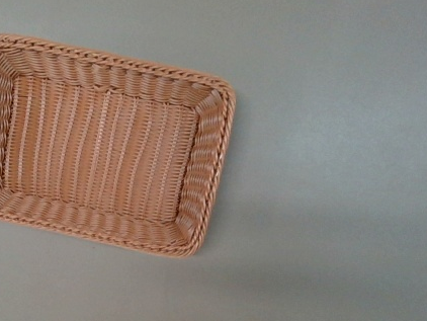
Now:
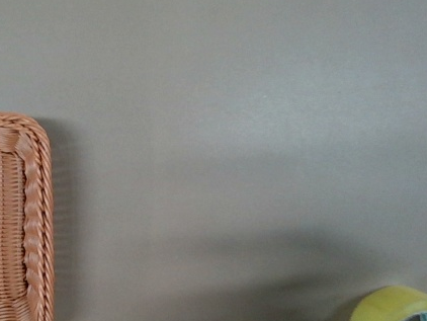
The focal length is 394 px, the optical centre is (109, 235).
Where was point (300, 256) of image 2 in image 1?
[396, 232]
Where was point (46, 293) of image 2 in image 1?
[205, 217]
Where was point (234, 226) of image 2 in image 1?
[349, 198]
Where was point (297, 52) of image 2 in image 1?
out of view
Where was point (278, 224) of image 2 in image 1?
[385, 203]
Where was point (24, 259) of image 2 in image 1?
[181, 193]
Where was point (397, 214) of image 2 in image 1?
out of view
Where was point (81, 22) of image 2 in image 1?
[267, 17]
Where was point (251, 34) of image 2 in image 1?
[399, 47]
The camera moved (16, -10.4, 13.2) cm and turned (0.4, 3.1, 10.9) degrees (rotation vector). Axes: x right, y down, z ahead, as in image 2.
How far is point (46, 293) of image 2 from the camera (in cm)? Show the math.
In image 1: (205, 217)
Lens distortion: small
Corrected for the turn = (205, 217) rotated by (-0.4, -3.1, -10.9) degrees = (178, 204)
Disparity in x = 178 - 46 = 132 px
Pixels from centre = 178 - 109 = 69 px
Depth = (focal length * move right - pixels from centre * move ahead) / disparity = (394 * 16 - 69 * 13.2) / 132 = (6304 - 910.8) / 132 = 5393.2 / 132 = 40.9 cm
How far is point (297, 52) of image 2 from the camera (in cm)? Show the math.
In image 1: out of view, so can't triangulate
Estimated depth ~ 43.2 cm
